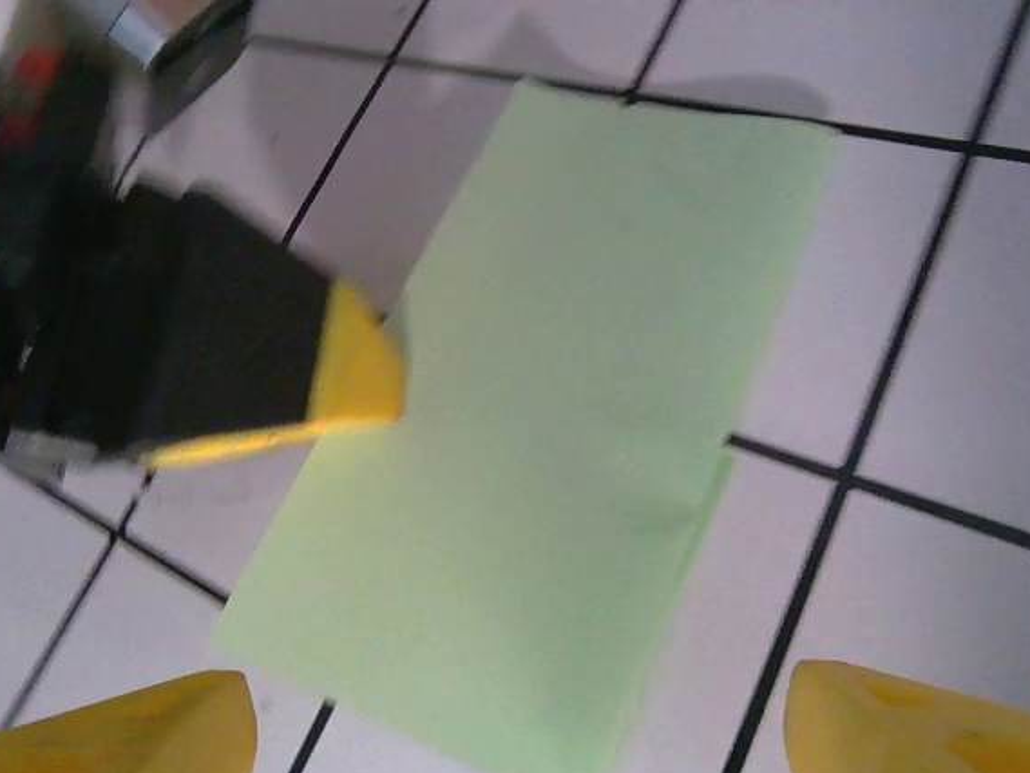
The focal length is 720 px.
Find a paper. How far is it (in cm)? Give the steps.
Position in the image: (469, 569)
Edges: (398, 728), (692, 112)
Apparent span = sqrt((692 - 398)**2 + (728 - 112)**2) = 683 px
Actual span ~ 20.2 cm
Distance = focal length * actual span / apparent span = 720 * 20.2 / 683 = 21.3 cm
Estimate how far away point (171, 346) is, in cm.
14.5
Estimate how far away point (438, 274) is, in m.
0.233
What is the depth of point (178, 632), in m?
0.219
